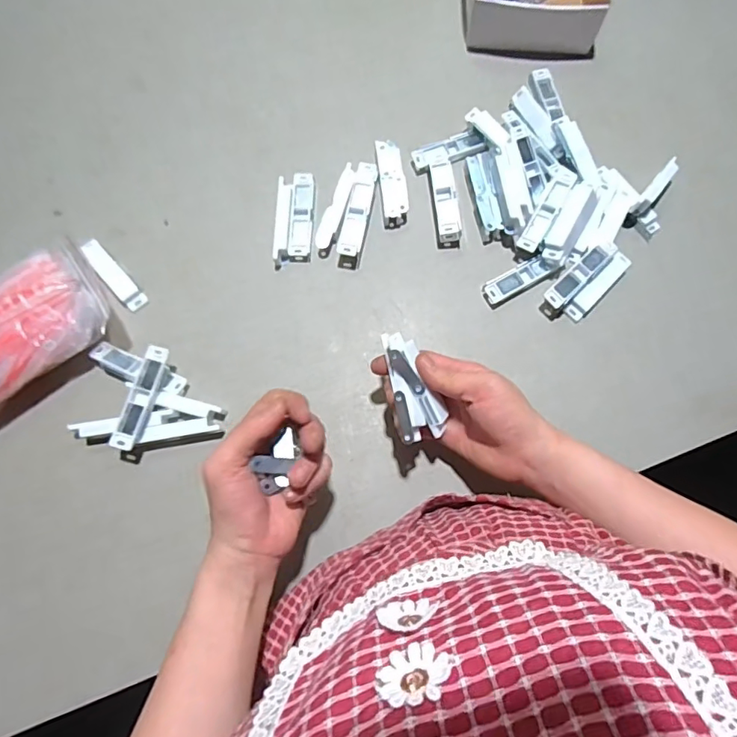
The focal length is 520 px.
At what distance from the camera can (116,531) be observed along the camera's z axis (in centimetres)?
50.6

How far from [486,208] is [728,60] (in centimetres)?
37.7

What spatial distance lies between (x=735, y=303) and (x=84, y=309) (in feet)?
2.157

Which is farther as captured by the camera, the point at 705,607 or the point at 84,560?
the point at 84,560

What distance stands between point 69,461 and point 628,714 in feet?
1.646

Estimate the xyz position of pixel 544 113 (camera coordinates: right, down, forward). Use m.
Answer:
(0.200, -0.289, 0.560)

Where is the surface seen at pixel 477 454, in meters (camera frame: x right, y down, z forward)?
(0.093, 0.071, 0.433)

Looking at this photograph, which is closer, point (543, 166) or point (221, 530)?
point (221, 530)

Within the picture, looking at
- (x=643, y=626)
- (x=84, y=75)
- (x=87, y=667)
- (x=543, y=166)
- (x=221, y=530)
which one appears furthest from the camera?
(x=84, y=75)

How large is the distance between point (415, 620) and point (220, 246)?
1.447ft

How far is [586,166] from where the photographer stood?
0.542 metres

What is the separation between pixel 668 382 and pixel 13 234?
2.291 ft

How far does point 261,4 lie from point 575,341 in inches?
21.71

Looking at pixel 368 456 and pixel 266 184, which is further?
pixel 266 184

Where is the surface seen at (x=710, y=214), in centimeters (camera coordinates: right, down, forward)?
(37.8, -17.1, 53.9)

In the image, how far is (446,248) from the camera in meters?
0.551

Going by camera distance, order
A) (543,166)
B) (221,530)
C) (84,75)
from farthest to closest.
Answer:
(84,75), (543,166), (221,530)

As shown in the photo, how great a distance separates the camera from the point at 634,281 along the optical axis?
530 mm

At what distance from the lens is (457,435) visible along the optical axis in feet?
1.479

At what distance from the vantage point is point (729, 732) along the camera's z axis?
15.9cm

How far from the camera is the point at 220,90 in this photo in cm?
60.4

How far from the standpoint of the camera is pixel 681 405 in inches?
19.99

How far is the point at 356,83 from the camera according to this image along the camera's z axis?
594 mm
